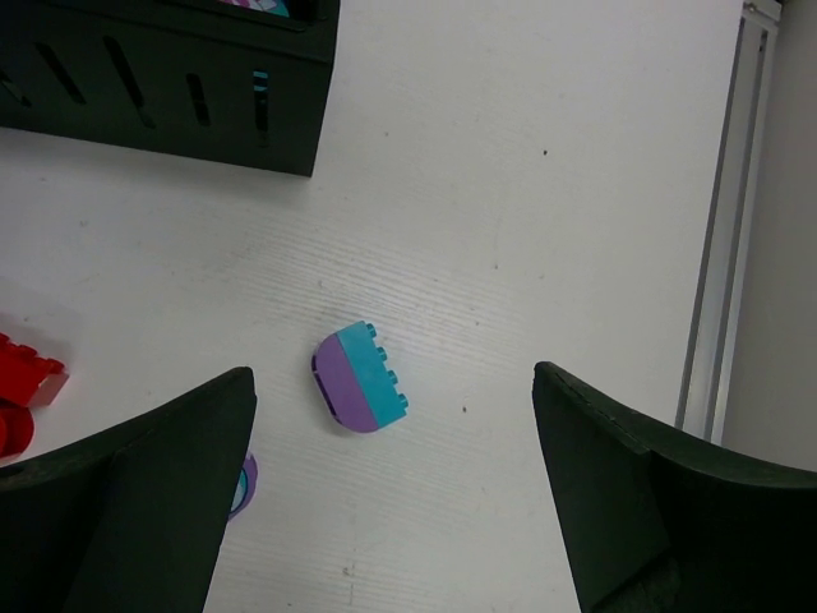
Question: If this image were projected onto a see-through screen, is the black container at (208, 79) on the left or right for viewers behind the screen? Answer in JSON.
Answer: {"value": "right"}

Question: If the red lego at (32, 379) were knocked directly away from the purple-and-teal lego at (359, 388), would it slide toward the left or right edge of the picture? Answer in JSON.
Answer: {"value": "left"}

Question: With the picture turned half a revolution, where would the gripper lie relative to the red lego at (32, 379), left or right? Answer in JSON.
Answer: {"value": "left"}

